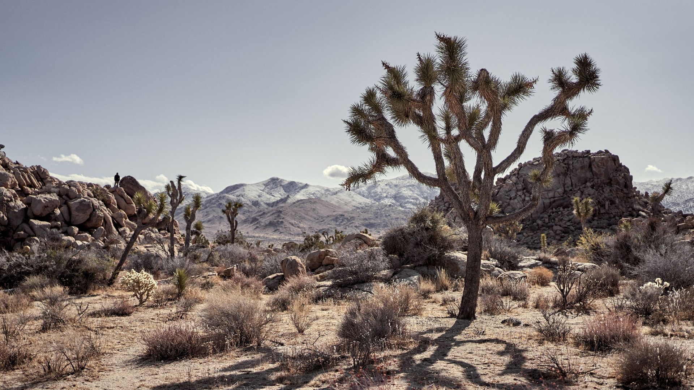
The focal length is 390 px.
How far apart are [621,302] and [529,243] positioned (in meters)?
32.6

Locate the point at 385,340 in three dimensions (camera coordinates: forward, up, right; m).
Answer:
(6.31, -2.36, 0.63)

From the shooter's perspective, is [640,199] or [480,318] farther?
[640,199]

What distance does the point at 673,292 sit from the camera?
8.77 m

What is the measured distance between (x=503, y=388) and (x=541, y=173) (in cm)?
620

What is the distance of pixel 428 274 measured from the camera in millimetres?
14398

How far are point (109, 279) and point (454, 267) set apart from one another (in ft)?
42.7

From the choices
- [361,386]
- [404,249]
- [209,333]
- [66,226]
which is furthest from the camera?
[66,226]

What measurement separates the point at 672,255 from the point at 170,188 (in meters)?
23.8

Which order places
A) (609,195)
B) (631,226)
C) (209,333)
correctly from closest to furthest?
(209,333) → (631,226) → (609,195)

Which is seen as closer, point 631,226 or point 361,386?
point 361,386

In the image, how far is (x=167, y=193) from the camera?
76.3ft

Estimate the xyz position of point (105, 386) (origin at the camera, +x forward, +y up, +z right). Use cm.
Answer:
(513, -252, -317)

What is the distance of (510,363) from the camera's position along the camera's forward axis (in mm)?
5449

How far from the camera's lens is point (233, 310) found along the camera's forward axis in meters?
7.23

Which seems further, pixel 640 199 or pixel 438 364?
pixel 640 199

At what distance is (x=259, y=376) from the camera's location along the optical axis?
5.33 m

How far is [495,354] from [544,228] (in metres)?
40.1

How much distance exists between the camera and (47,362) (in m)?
5.43

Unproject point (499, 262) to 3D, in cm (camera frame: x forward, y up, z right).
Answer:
(1727, -298, 676)

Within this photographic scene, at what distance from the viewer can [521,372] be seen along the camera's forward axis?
5.04m

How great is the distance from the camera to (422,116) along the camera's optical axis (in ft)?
29.8

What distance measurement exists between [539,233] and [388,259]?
3159 centimetres
